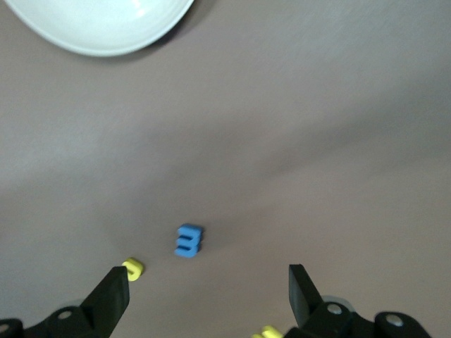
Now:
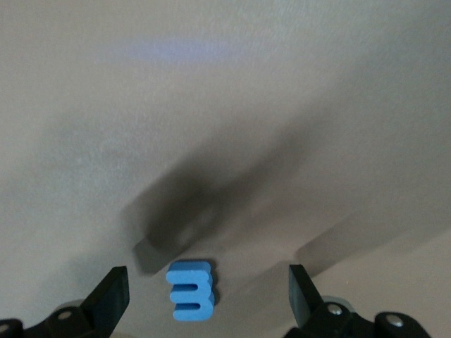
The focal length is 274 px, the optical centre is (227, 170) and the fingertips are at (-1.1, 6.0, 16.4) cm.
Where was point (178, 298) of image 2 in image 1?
[180, 242]
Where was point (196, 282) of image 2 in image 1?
[192, 236]
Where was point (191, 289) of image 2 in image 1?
[189, 239]
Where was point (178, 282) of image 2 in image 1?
[184, 234]
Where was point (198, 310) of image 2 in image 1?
[188, 251]
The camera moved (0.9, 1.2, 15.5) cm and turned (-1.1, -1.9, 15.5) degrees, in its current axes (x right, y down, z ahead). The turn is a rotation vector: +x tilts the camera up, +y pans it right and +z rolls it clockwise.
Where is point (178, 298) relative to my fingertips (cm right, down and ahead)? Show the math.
Match in image 1: (180, 242)
Lens distortion: small
Without the rotation = (180, 242) rotated by (1.1, 1.9, -15.5) degrees = (209, 245)
Parallax in y = 245 − 298 = -53 px
Pixels from centre = 245 − 170 = 75 px
Depth = (focal length × move down − pixels from centre × move ahead) / parallax = (274 × 1.2 − 75 × 15.5) / (-53) = (328.8 − 1162.5) / (-53) = -833.7 / (-53) = 15.7 cm
Right of the camera ≈ -2.8 cm
Down from the camera ≈ 7.5 cm
Offset = (right, down, depth) − fingertips = (-2.8, 7.5, 15.7) − (-1.1, 6.0, 16.4) = (-1.7, 1.5, -0.7) cm
If I closed now, would that point be between the fingertips? maybe
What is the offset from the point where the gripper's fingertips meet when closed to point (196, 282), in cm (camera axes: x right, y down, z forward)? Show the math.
Match in image 1: (192, 236)
Lens distortion: small
Without the rotation = (192, 236) rotated by (1.1, 1.9, -15.5) degrees = (219, 236)
Parallax in y = 236 − 282 = -46 px
Pixels from centre = 236 − 170 = 66 px
Depth = (focal length × move down − pixels from centre × move ahead) / parallax = (274 × 1.2 − 66 × 15.5) / (-46) = (328.8 − 1023) / (-46) = -694.2 / (-46) = 15.1 cm
Right of the camera = (x − centre x) × depth / focal length = (196 − 227) × 15.1 / 274 = -1.7 cm
Down from the camera = (y − centre y) × depth / focal length = (282 − 170) × 15.1 / 274 = 6.2 cm
Offset = (right, down, depth) − fingertips = (-1.7, 6.2, 15.1) − (-1.1, 6.0, 16.4) = (-0.6, 0.2, -1.3) cm
If I closed now, would that point be between the fingertips? yes
